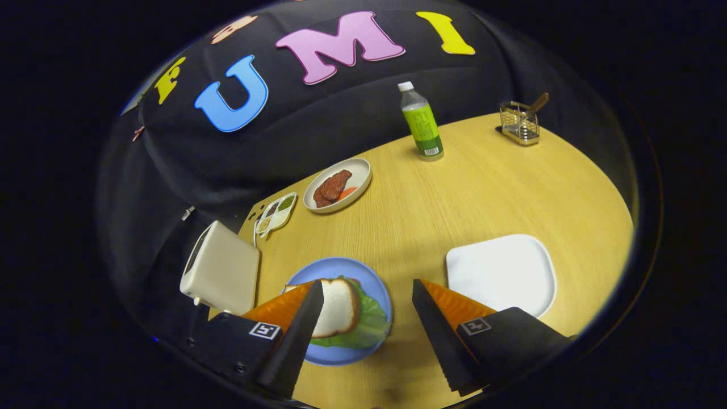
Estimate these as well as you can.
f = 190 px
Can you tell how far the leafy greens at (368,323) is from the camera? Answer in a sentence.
Relative to the camera, the leafy greens at (368,323) sits at a depth of 182mm.
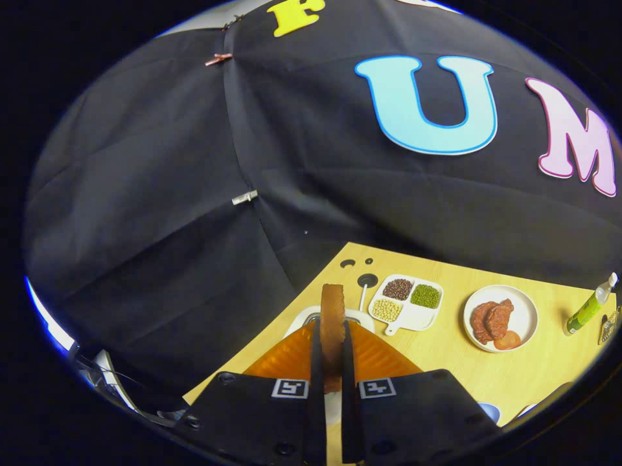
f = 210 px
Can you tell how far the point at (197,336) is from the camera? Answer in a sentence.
Relative to the camera, the point at (197,336) sits at a depth of 681mm.
